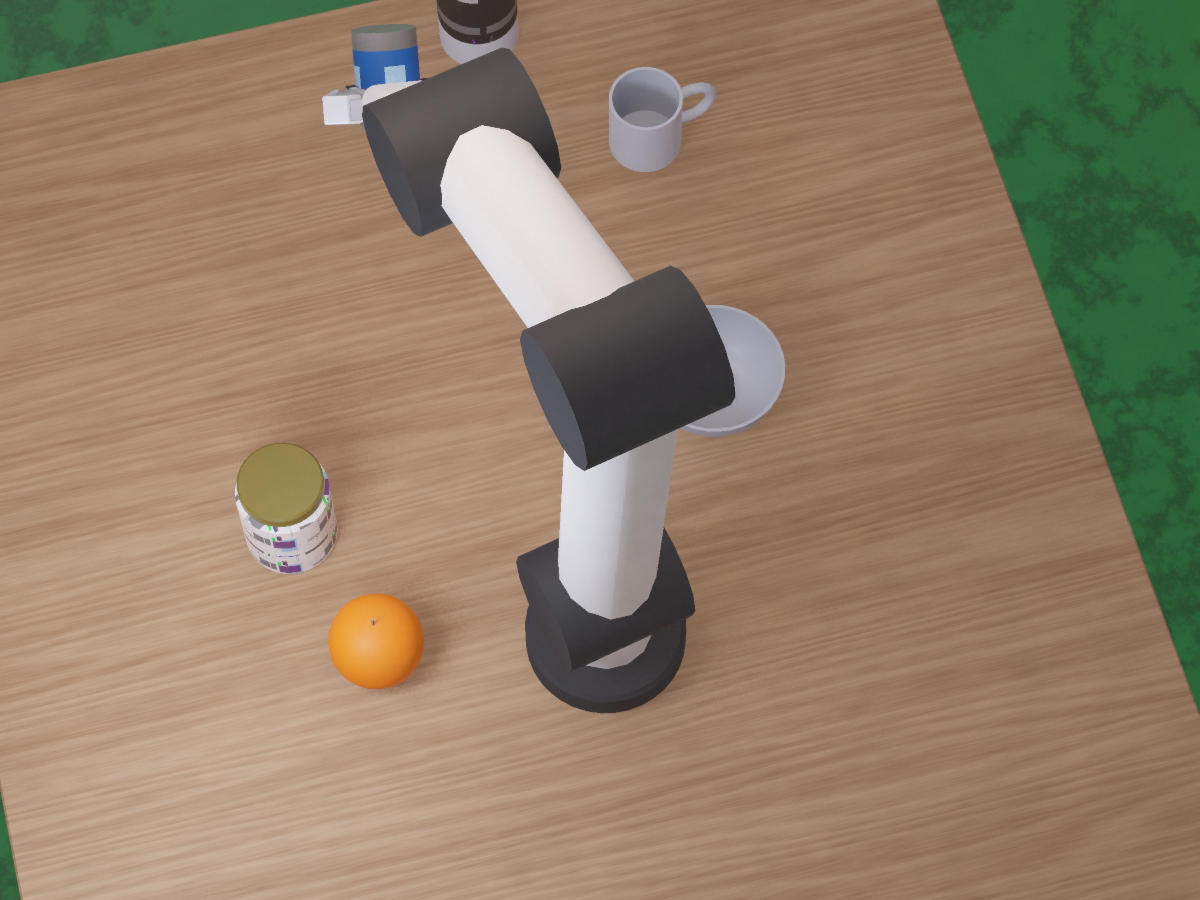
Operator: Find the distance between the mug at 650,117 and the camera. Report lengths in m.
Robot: Approximately 2.94 meters
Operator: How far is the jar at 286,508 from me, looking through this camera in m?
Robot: Approximately 2.65 meters
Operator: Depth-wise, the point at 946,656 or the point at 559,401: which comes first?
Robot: The point at 559,401
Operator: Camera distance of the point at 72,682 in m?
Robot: Approximately 2.70 meters
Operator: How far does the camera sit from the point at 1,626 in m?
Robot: Approximately 2.72 meters
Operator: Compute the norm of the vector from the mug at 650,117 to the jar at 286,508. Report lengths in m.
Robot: Approximately 0.57 meters
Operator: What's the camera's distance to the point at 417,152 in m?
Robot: Approximately 2.28 meters
